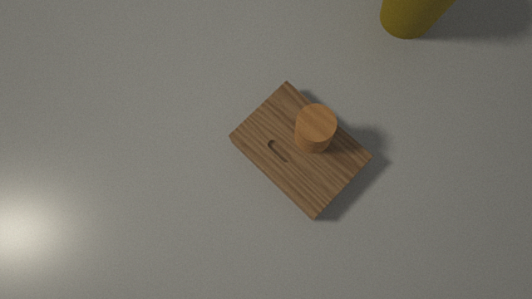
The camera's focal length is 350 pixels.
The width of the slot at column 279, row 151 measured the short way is 0.008 metres.
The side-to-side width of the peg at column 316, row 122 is 0.029 metres.
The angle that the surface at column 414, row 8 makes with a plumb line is 7 deg.
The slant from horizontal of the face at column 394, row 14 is 83 deg.
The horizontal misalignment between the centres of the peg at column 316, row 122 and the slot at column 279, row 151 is 0.029 metres.
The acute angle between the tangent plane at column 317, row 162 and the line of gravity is 90 deg.
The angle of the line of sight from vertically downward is 16 deg.
